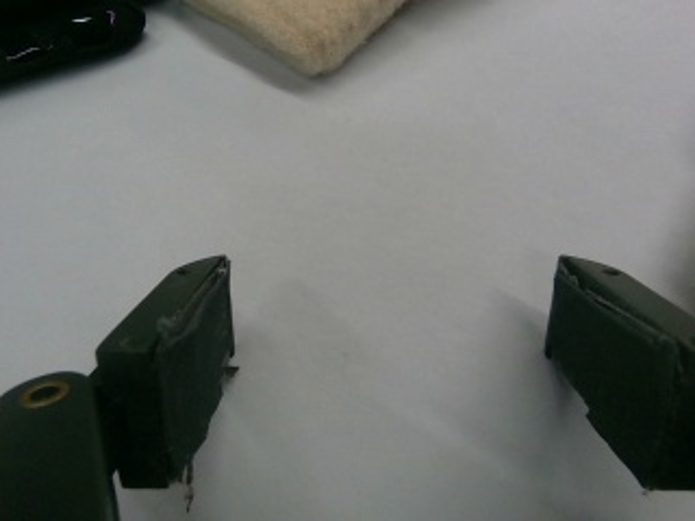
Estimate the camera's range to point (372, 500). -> 9.1 cm
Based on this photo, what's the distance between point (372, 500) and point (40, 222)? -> 10.8 cm
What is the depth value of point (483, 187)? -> 12.9 cm
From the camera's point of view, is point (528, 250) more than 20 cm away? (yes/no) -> no
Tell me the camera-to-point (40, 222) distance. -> 12.4 cm
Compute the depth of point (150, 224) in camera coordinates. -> 12.3 cm
